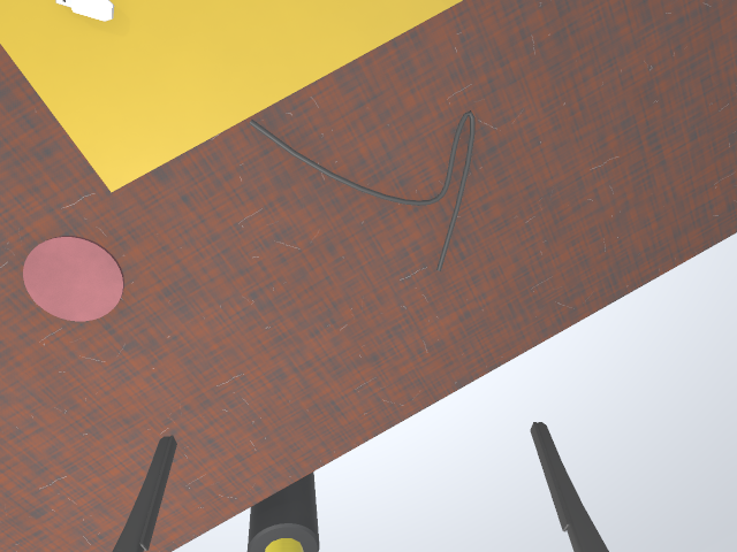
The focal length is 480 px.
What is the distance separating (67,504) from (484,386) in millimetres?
1236

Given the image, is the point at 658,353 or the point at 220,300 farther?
the point at 658,353

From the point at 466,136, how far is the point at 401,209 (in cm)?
9.6

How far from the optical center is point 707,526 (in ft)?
6.563

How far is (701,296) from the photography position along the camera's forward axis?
61.54 inches

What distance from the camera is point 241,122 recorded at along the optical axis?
1.429 feet

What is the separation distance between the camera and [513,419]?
5.318 ft

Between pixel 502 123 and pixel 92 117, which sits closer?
pixel 92 117

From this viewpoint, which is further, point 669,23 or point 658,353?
point 658,353

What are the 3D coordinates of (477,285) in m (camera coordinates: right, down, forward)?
(0.121, 0.011, 0.535)

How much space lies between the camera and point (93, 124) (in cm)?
41.6

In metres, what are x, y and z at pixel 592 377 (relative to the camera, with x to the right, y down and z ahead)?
(0.751, 0.342, 1.612)

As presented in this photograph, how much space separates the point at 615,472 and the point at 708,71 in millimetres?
1708

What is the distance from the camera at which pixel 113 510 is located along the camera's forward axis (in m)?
0.564

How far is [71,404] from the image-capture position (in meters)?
0.508

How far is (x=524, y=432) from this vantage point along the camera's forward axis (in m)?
1.652

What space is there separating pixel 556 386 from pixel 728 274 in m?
0.653
